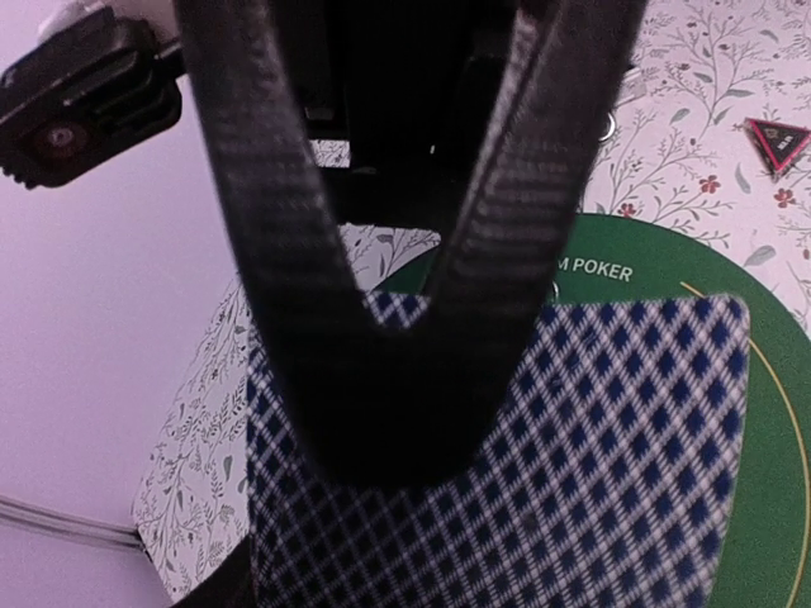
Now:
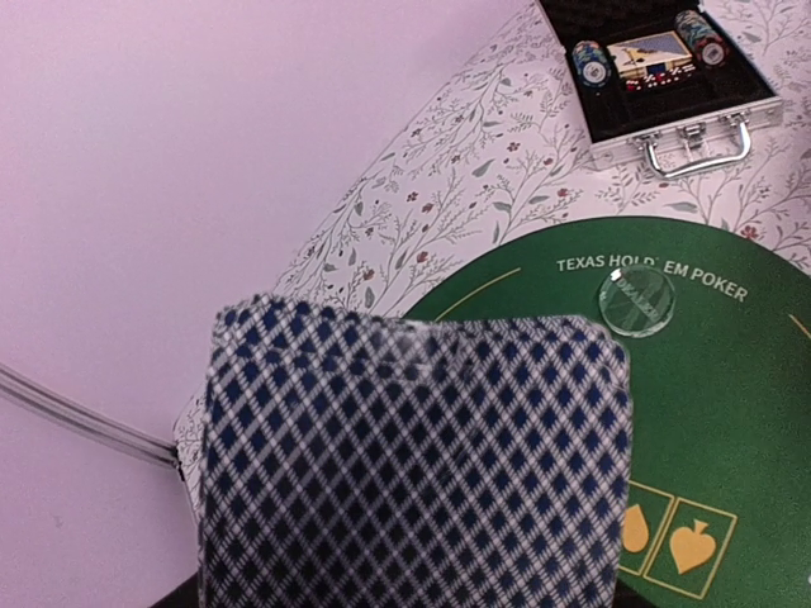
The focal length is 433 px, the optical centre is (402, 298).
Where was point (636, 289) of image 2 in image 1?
hidden
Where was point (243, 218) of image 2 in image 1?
[151, 297]
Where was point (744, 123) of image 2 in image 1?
hidden
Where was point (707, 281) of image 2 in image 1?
[590, 269]
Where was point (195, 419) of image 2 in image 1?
[148, 500]
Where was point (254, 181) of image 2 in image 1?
[154, 259]
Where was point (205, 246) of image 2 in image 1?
[121, 330]
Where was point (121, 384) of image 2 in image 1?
[71, 479]
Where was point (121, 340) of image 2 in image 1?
[61, 436]
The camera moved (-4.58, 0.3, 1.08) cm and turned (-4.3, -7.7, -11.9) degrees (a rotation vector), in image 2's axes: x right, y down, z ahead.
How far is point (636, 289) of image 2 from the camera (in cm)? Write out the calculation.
Same point in image 1: hidden, so can't triangulate
Depth by eye ≈ 30.0 cm
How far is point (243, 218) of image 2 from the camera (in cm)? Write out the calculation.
Same point in image 1: (151, 297)
Lens distortion: too large to triangulate
Depth by eye ≈ 56.8 cm
